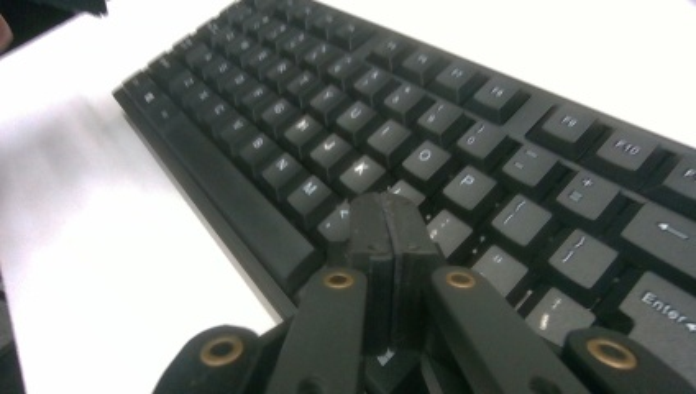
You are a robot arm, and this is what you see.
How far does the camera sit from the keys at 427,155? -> 13.0 cm
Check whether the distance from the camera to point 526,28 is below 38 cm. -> yes
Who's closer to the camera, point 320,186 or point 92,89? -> point 320,186
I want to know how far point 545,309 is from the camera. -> 9.5 cm
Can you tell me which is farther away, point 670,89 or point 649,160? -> point 670,89
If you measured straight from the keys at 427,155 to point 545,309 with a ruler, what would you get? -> 6.2 cm
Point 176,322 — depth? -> 14.1 cm
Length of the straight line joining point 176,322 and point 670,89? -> 22.3 cm
